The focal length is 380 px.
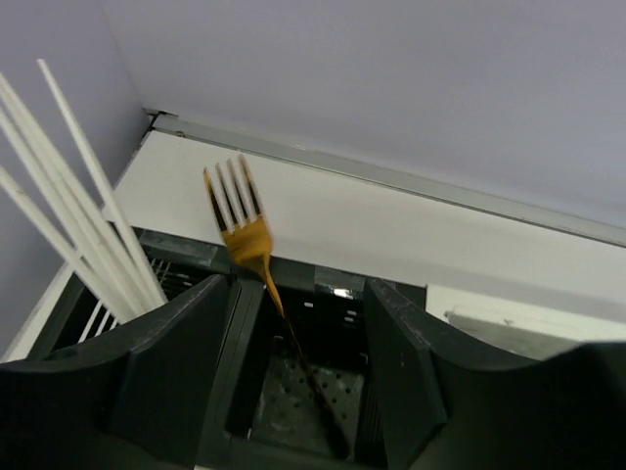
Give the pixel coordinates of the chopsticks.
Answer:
(88, 215)

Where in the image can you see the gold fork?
(243,233)

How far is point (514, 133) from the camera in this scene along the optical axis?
0.344 metres

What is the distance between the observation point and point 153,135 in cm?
41.8

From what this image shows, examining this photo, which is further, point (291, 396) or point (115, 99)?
point (115, 99)

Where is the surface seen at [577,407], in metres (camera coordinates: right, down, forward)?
(0.026, 0.016, 0.036)

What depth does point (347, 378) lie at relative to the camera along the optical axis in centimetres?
29.3

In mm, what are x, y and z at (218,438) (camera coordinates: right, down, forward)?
(-39, 85, 163)

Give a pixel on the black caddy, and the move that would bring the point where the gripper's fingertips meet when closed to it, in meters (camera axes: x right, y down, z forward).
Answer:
(171,245), offset (-0.070, -0.015, 0.060)

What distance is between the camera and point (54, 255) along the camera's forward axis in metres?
0.369

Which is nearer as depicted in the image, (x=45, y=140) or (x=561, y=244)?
(x=45, y=140)

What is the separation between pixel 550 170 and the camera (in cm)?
36.8

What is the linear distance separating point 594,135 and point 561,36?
104 millimetres

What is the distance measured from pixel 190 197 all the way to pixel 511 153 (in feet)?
1.034

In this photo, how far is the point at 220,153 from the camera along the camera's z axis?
1.348 ft

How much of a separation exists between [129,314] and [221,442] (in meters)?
0.085

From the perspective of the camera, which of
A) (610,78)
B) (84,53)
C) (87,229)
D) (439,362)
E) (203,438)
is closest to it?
(439,362)

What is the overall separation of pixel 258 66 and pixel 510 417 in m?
0.371

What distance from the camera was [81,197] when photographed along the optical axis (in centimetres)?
18.9

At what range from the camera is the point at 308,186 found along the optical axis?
394 millimetres
